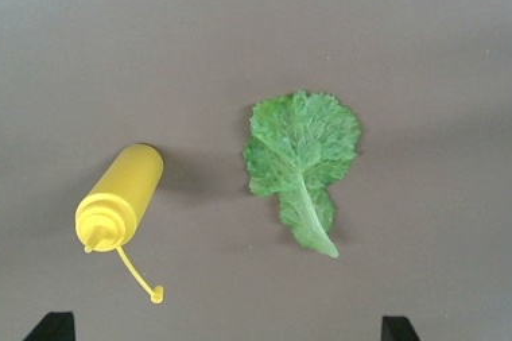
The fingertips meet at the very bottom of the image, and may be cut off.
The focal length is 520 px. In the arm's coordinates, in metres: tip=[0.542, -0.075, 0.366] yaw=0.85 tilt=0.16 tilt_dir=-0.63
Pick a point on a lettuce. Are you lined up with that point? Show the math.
Lettuce: pixel (299, 151)
Where the gripper would land: (247, 99)
Error right in the image ≈ 0.051 m
Error up in the image ≈ -0.049 m
Image right, in the arm's axes = (cos(yaw), sin(yaw)) = (cos(0.85), sin(0.85)) = (0.660, 0.751)
Image up, in the arm's axes = (-sin(yaw), cos(yaw)) = (-0.751, 0.660)
Move = error right × image right + error up × image up = 0.051 × (0.660, 0.751) + (-0.049) × (-0.751, 0.660) = (0.070, 0.006) m
Goal = tip + move = (0.542, -0.075) + (0.070, 0.006) = (0.612, -0.069) m
Distance to move = √(0.070² + 0.006²) = 0.070 m
Lined up (within 0.02 m)? 0.070 ≥ 0.02, so no
